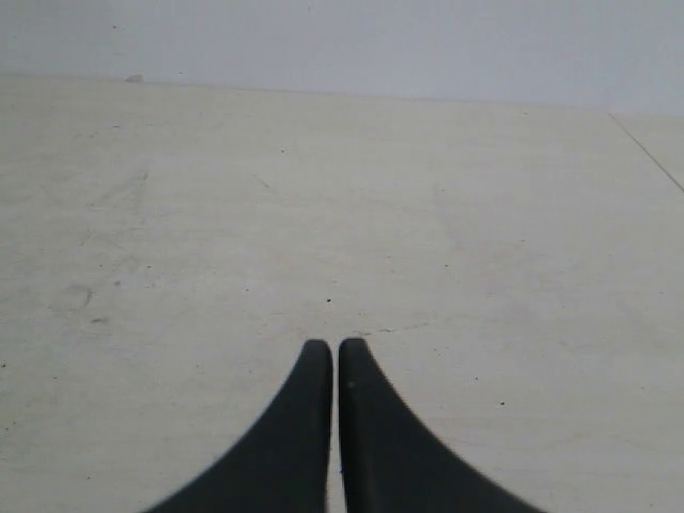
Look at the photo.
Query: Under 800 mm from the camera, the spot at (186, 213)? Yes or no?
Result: Yes
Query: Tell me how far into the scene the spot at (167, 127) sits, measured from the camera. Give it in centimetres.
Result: Approx. 56.2 cm
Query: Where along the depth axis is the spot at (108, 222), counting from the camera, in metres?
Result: Approx. 0.424 m
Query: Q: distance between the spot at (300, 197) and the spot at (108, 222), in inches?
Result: Approx. 6.3 in
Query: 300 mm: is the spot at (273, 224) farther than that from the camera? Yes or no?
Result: Yes
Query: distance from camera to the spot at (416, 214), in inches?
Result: Approx. 18.3 in
